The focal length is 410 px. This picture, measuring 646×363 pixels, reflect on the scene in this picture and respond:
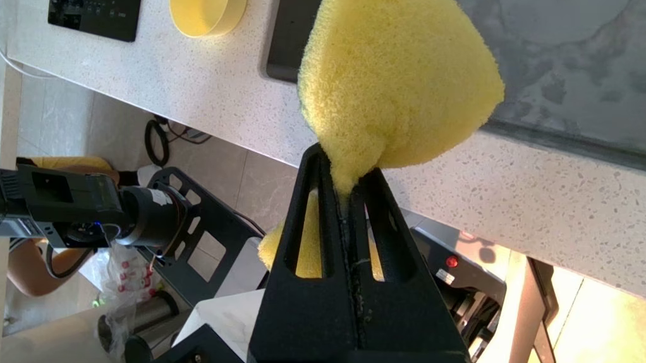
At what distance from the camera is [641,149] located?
1.710ft

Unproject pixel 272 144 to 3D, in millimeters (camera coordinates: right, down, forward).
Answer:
(-70, -49, 533)

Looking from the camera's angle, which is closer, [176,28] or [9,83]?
[176,28]

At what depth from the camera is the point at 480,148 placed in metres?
0.409

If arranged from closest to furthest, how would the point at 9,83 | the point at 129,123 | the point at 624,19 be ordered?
the point at 624,19, the point at 9,83, the point at 129,123

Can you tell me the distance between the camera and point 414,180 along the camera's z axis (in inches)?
17.53

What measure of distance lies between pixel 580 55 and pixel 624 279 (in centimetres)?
32.4

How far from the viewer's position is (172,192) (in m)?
0.627

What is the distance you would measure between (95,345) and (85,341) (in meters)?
0.073

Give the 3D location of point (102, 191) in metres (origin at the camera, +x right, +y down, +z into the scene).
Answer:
(-0.293, 0.014, 0.513)

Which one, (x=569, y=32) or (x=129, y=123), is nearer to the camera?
(x=569, y=32)

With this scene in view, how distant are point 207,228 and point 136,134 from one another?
1.668m

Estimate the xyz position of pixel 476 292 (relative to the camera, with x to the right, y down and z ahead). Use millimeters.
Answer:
(399, 293, 1096)

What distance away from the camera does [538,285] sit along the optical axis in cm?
97.5

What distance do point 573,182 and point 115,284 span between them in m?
2.070

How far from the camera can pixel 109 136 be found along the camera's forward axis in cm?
217.7

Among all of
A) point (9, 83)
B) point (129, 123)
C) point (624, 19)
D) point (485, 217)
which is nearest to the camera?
point (485, 217)

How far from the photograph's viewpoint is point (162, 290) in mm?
2115

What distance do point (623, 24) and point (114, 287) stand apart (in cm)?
213.6

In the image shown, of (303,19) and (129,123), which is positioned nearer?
(303,19)

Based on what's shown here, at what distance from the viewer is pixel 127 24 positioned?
27.27 inches

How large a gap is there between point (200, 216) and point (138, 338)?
1421 millimetres

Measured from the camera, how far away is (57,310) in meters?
2.480
